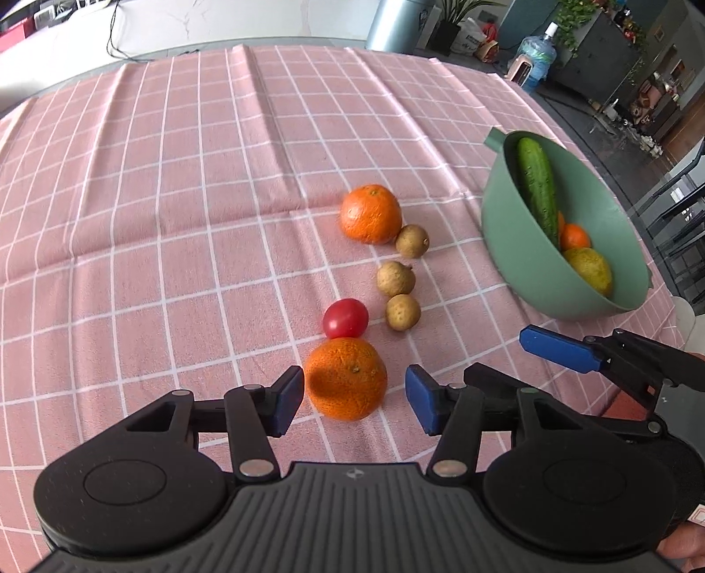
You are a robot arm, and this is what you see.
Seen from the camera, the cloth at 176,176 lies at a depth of 23.3 centimeters.
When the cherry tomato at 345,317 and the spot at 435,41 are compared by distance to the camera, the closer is the cherry tomato at 345,317.
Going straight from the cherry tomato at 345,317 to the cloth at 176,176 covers 18.5 centimeters.
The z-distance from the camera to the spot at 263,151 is 26.5 centimeters.
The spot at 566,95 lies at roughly 216.1 centimeters from the camera.
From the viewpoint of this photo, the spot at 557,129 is 50.8 centimeters away.
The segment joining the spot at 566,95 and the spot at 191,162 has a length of 334.4 centimeters.
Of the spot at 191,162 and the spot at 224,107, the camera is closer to the spot at 191,162.
